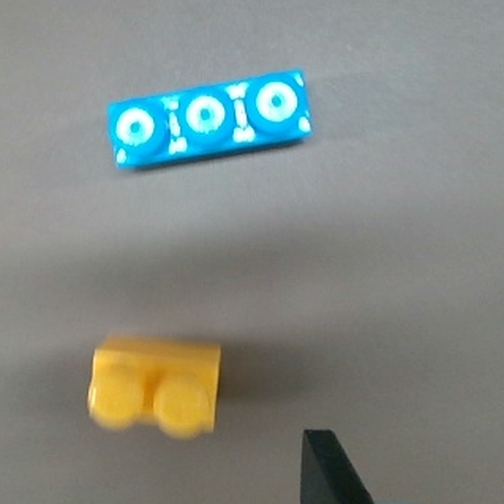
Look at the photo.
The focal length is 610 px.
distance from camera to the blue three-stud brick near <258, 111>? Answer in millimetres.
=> 276 mm
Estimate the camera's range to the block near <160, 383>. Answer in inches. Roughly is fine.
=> 11 in
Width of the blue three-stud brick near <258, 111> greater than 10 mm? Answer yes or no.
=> yes
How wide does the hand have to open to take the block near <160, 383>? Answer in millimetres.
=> 59 mm
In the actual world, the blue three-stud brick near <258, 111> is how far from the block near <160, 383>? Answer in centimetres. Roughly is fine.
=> 13 cm
